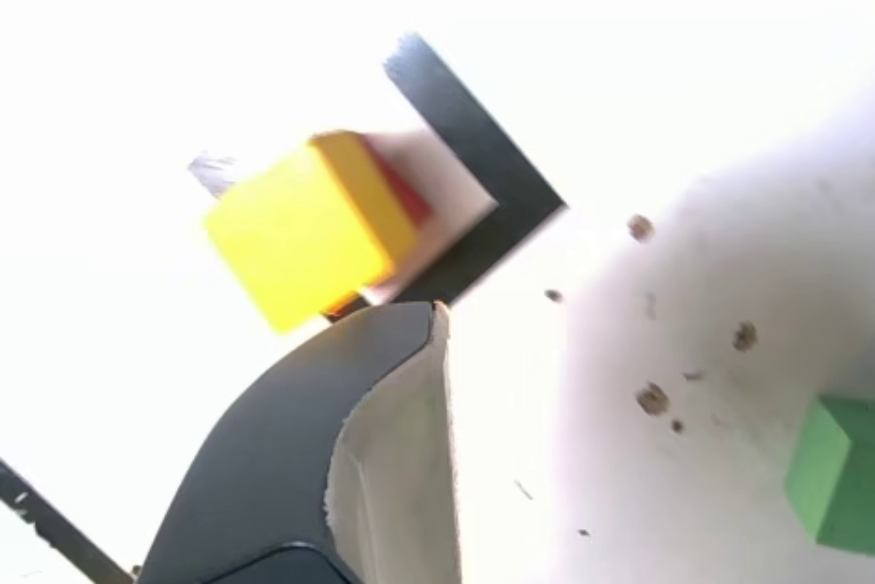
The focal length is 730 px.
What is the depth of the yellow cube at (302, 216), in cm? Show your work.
True size: about 3.7 cm
Edge pixels: (273, 167), (348, 292)
Apparent size = sqrt((348 - 273)^2 + (292 - 167)^2) = 146 px
Distance from the camera = focal length * true size / apparent size = 730 * 3.7 / 146 = 18.5 cm
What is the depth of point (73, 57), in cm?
26.6
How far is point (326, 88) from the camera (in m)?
0.257
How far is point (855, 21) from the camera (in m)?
0.225
